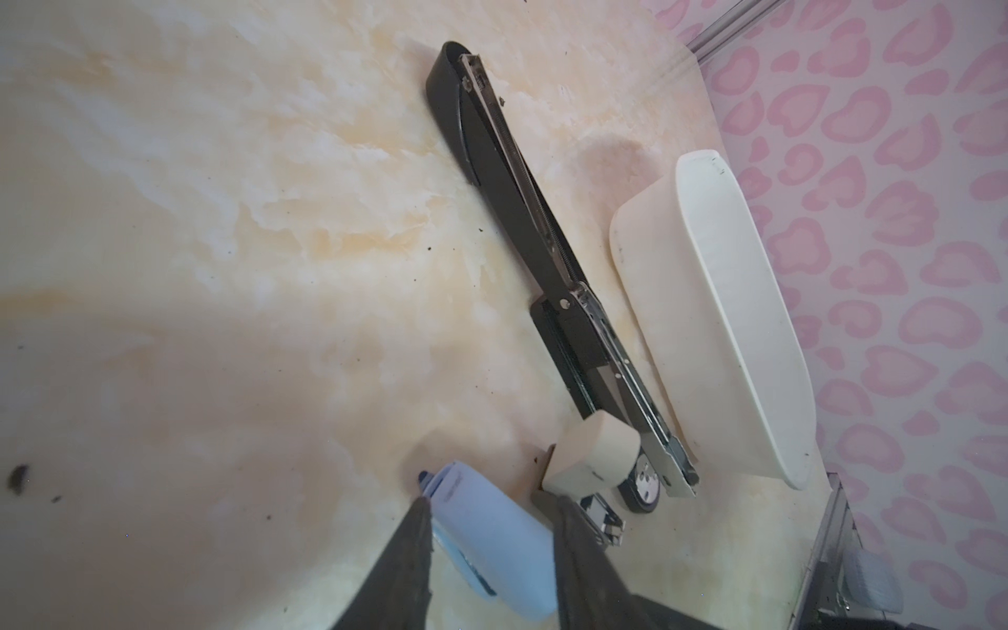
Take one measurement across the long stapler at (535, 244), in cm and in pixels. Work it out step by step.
Real span ≈ 27.6 cm
Edge pixels: (438, 55), (659, 485)
Span in the image = √((659 − 438)² + (485 − 55)²) = 483 px
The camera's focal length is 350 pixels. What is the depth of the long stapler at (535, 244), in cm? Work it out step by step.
Distance = focal length × real span / span in the image = 350 × 27.6 / 483 = 20.0 cm
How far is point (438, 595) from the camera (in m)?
0.14
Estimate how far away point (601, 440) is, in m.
0.13
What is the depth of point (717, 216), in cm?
34.2
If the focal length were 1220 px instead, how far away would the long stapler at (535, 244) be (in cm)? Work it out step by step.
Distance = focal length × real span / span in the image = 1220 × 27.6 / 483 = 69.7 cm
